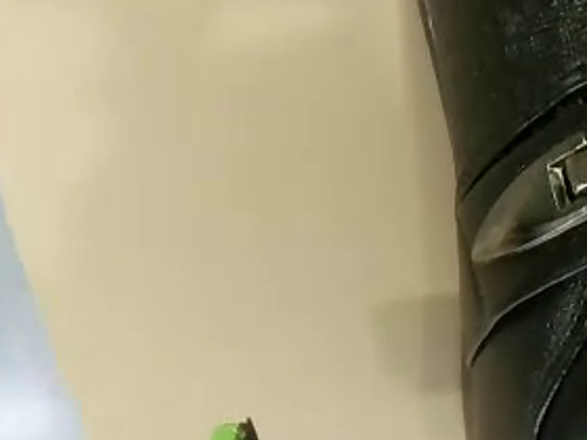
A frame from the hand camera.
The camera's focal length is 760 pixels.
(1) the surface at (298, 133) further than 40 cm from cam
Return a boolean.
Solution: false
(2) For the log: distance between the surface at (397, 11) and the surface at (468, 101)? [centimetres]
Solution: 3.8 cm
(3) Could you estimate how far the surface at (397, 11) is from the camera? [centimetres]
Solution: 15.9 cm
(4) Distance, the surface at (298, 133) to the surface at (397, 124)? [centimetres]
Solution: 2.2 cm
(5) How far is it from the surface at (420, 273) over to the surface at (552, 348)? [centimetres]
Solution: 7.7 cm
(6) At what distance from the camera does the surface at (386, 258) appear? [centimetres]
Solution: 18.2 cm
